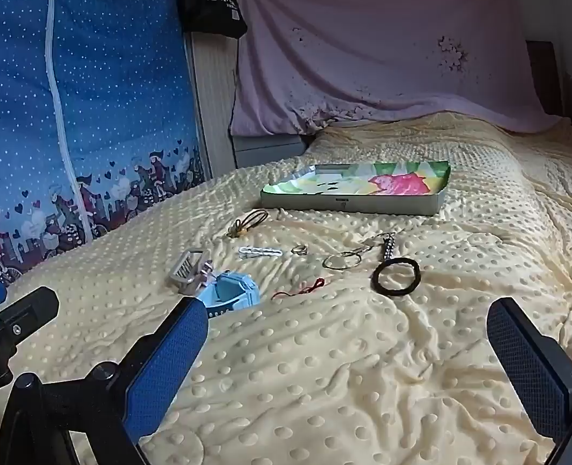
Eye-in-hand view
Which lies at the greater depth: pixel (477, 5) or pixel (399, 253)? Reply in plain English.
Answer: I think pixel (477, 5).
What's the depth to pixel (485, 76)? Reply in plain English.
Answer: 1.42 m.
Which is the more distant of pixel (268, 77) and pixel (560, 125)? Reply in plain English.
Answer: pixel (268, 77)
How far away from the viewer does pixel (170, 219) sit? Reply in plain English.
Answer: 0.66 m from the camera.
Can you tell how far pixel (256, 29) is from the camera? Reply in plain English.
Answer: Roughly 1.76 m from the viewpoint.
